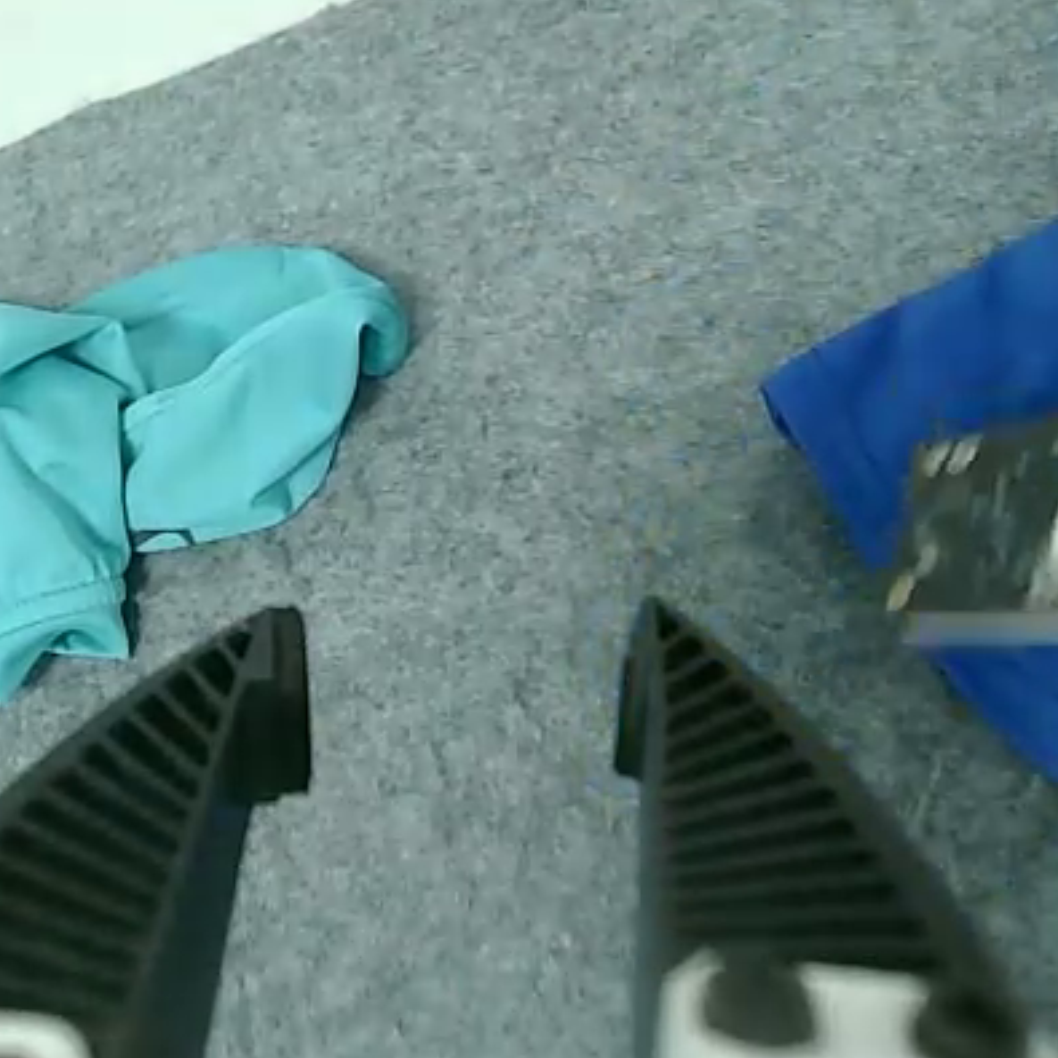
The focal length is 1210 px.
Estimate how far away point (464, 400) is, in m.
0.389
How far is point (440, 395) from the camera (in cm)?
39.2
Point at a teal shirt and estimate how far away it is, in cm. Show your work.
Location: (38, 467)
Opposite edges: (17, 307), (73, 653)
Size in the image = √((73 - 17)² + (653 - 307)²) = 351 px
Real size ≈ 11.3 cm
Distance from the camera = focal length × real size / size in the image = 1210 × 11.3 / 351 = 39.0 cm
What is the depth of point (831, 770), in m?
0.099
